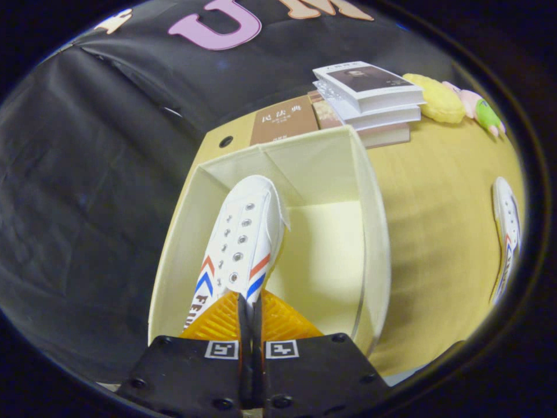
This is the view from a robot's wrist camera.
Depth ordering question: the point at [267, 301] in front of the point at [237, 231] relative to the camera?
A. No
B. Yes
B
Depth ordering question: the point at [258, 93] in front of the point at [129, 115] relative to the camera?
A. Yes
B. No
B
Depth ordering question: the point at [120, 216] in front of the point at [290, 352] relative to the camera?
A. Yes
B. No
B
The point at [120, 216] and the point at [258, 93]: distance?
A. 76.3 centimeters
B. 193.9 centimeters
C. 47.8 centimeters
D. 121.6 centimeters
A
What's the camera's distance to the point at [211, 220]?
A. 34.5 centimeters
B. 23.3 centimeters
B
Q: distance between the point at [237, 231] and the point at [267, 301]?
A. 7.0 centimeters
B. 3.3 centimeters
C. 14.8 centimeters
A
how far between the point at [129, 115] and the point at [290, 352]
A. 86.7 centimeters
B. 168.0 centimeters
A
